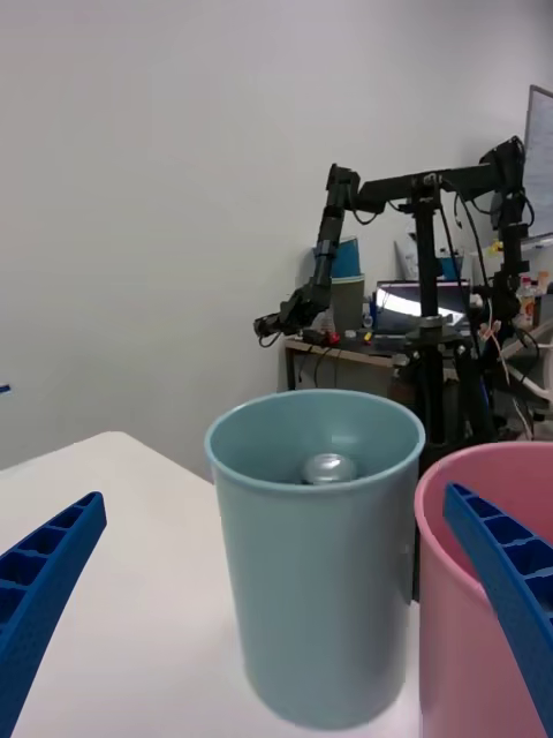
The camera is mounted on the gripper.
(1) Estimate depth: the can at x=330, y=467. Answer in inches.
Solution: 15.9 inches
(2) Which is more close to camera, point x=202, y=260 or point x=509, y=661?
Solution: Point x=509, y=661
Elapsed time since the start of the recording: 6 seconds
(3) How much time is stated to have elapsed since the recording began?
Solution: The stated elapsed time is 6 seconds.
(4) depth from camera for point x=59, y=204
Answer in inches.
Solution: 48.9 inches
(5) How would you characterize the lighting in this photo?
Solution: The scene is evenly lit with indoor lighting and is bright enough for the main objects to be seen clearly.
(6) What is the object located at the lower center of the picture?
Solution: It is a light blue-green cylindrical bin with an open top.
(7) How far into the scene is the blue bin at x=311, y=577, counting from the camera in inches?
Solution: 11.6 inches
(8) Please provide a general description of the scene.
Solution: Two open bins, one light blue-green and one pink, stand by a white surface in the foreground, with blue gripper fingers visible at both sides. Behind them, a black robotic arm stands near a cluttered desk against a pale wall.
